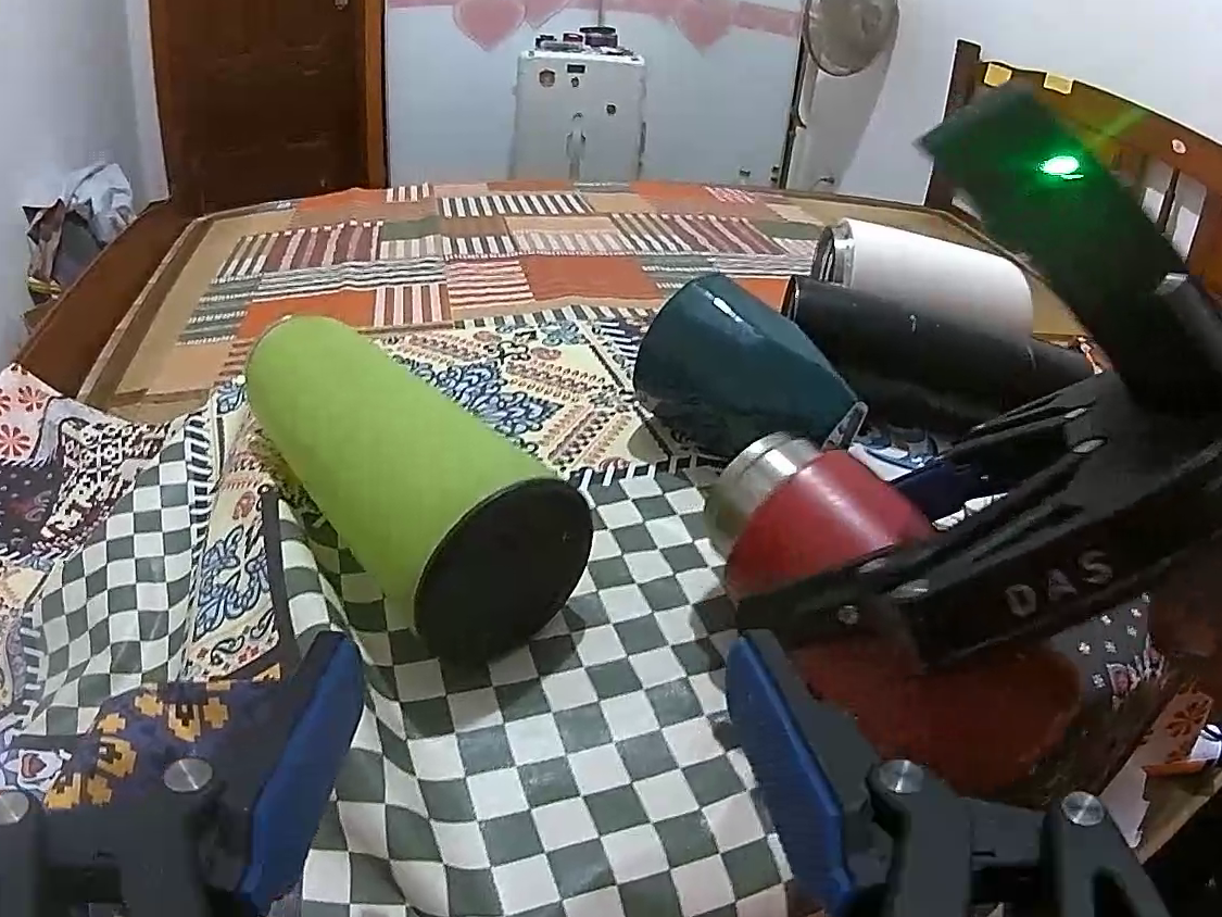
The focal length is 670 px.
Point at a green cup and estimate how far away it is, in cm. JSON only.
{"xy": [465, 528], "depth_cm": 17.4}
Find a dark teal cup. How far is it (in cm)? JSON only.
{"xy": [730, 371], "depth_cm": 26.3}
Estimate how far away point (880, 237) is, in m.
0.34
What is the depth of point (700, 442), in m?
0.30
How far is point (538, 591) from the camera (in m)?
0.21
